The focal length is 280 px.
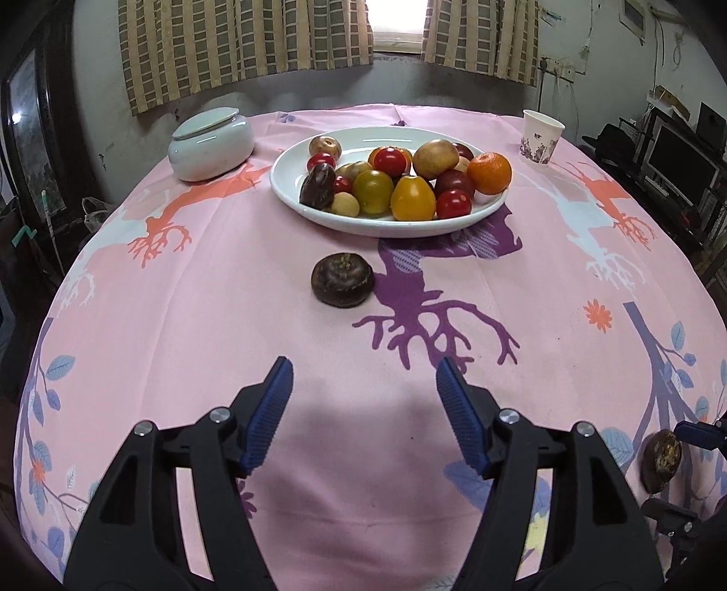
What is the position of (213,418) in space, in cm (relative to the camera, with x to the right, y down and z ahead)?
(-4.6, 4.0, 7.1)

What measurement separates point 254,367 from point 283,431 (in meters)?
0.045

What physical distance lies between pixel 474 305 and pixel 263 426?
15.7cm

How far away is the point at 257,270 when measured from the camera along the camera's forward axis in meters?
0.212

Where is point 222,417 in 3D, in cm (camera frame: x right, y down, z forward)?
(-4.3, 4.0, 7.2)

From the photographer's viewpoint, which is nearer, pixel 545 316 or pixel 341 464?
pixel 341 464

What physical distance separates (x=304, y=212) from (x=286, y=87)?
35.59 inches

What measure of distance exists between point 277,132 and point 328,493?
50.6 centimetres

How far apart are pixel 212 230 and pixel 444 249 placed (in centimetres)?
22.3

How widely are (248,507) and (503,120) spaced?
722mm

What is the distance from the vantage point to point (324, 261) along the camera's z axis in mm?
192

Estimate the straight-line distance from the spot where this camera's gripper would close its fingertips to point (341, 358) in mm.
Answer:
38

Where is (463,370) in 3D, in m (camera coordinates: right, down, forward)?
(0.061, 0.050, 0.158)

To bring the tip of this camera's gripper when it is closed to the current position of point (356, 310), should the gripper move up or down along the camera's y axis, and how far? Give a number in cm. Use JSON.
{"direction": "up", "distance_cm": 2.0}

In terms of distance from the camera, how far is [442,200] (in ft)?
0.707

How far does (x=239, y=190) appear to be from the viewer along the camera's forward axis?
11.68 inches

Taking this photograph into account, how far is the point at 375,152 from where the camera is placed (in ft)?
0.870

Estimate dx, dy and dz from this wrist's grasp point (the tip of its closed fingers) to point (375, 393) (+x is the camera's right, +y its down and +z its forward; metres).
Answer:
(0.007, 0.025, 0.021)

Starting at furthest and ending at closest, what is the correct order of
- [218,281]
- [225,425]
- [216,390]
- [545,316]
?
[218,281]
[545,316]
[216,390]
[225,425]

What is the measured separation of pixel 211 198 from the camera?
0.292m

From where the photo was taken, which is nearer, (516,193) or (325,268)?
(325,268)

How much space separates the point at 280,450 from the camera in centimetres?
12.7

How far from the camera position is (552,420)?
12.9 centimetres

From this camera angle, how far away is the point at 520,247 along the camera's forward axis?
23.1 centimetres

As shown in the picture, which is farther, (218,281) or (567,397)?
(218,281)

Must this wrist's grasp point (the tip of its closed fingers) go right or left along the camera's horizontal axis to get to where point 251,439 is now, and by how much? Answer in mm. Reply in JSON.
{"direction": "left", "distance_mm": 33}

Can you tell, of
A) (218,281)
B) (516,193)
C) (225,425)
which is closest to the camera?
(225,425)
